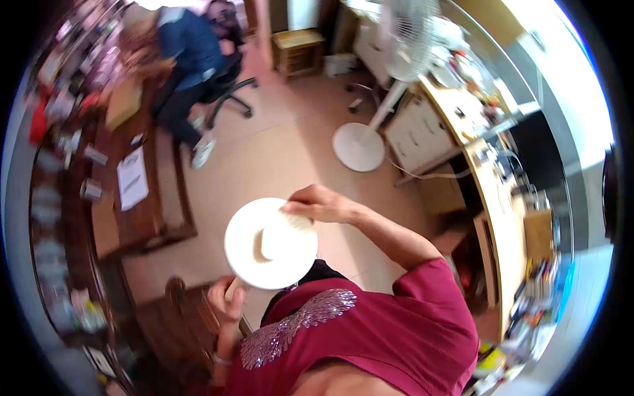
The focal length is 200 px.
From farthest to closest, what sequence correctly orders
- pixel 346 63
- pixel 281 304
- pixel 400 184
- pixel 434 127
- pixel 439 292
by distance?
pixel 346 63, pixel 400 184, pixel 434 127, pixel 281 304, pixel 439 292

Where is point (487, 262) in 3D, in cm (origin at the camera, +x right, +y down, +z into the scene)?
(90.2, 35.2, 68.4)

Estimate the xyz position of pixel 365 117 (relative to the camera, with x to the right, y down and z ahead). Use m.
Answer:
(0.429, -0.595, 1.462)

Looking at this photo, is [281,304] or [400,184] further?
[400,184]

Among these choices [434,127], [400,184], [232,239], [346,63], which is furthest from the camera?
[346,63]

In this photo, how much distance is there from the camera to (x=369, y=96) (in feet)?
4.834

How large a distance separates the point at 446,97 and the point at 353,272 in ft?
4.075

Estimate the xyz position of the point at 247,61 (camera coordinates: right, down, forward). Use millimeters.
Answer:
(-545, -1144, 1432)

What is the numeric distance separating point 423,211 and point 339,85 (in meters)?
1.209

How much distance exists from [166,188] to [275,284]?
37.47 inches

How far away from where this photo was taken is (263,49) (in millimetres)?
1428

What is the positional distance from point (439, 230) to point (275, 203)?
129.3cm

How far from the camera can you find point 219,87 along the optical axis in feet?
3.438

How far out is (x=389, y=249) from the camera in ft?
1.066

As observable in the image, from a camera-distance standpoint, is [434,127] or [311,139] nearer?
[434,127]

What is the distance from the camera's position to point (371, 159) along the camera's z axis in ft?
4.365

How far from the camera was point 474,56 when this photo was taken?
73.8cm

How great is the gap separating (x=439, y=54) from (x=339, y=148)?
933 mm

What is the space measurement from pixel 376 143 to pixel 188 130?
131.9cm

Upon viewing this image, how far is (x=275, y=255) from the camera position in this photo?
1.010ft

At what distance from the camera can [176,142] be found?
1153 mm

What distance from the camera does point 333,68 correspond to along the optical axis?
5.100 ft
